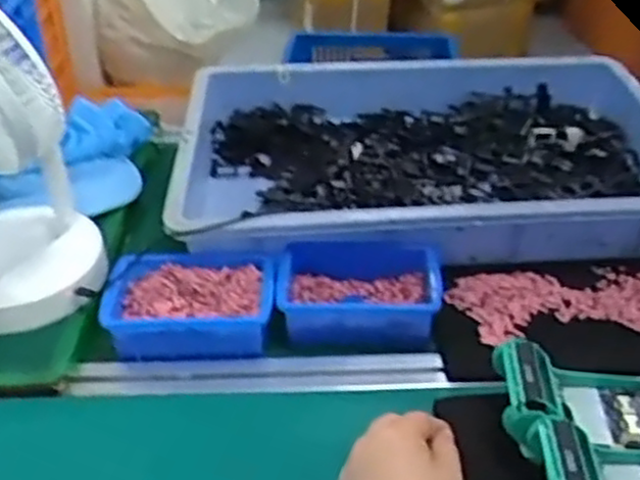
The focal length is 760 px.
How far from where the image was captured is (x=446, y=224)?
2.216 feet

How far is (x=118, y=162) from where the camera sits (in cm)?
87.2

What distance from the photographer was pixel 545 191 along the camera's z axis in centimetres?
77.2

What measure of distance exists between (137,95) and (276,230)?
1119mm

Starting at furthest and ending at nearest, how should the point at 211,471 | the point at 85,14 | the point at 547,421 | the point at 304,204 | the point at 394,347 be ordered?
the point at 85,14, the point at 304,204, the point at 394,347, the point at 211,471, the point at 547,421

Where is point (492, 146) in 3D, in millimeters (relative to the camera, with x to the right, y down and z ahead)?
(191, -103, 836)

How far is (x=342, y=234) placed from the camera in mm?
695

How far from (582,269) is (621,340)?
9.4cm

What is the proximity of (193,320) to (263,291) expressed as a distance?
0.234 ft

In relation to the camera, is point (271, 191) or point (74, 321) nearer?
point (74, 321)

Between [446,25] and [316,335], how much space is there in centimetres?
134.1

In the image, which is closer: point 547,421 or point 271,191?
point 547,421

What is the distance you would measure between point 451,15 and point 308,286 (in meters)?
1.238

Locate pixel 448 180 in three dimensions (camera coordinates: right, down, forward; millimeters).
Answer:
(139, -65, 820)

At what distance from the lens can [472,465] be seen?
53.7 cm

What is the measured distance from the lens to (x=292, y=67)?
0.907 m

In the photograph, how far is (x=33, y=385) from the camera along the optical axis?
0.636 m

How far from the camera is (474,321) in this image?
0.674 meters

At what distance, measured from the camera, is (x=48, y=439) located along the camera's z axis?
23.86 inches

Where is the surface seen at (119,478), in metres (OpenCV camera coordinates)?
(-0.152, 0.181, 0.583)

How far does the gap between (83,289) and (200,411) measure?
0.552 ft

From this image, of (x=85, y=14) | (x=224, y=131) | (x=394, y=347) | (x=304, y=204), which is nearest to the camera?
(x=394, y=347)

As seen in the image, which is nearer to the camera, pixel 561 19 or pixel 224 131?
pixel 224 131
